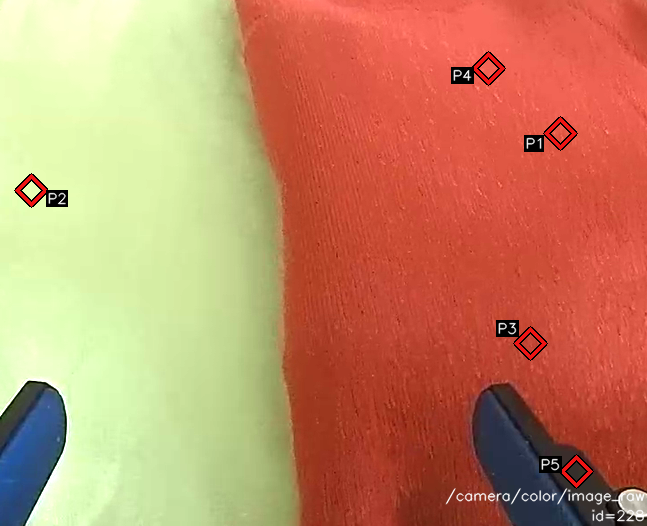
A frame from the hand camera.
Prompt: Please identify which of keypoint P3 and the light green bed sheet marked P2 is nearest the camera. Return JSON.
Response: {"result": "keypoint P3"}

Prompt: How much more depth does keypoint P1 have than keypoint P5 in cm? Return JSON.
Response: {"result_cm": 11.0}

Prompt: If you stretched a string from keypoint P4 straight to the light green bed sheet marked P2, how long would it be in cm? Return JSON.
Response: {"result_cm": 21.9}

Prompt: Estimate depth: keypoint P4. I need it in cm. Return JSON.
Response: {"result_cm": 22.1}

